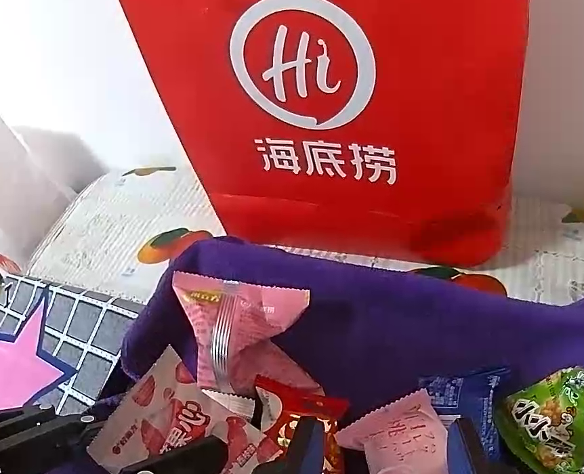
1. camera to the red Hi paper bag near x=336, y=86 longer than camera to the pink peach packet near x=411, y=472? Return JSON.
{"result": true}
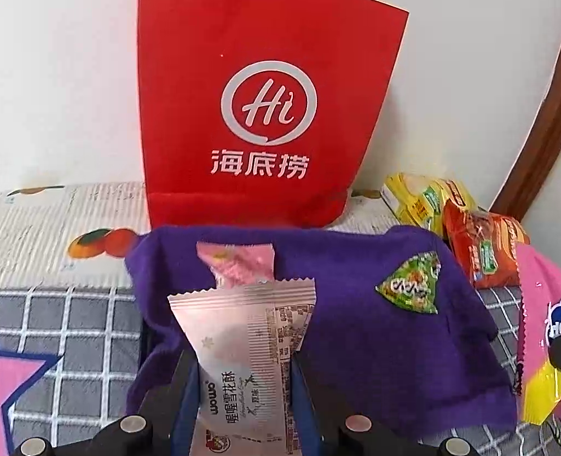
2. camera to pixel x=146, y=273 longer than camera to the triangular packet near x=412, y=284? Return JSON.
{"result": false}
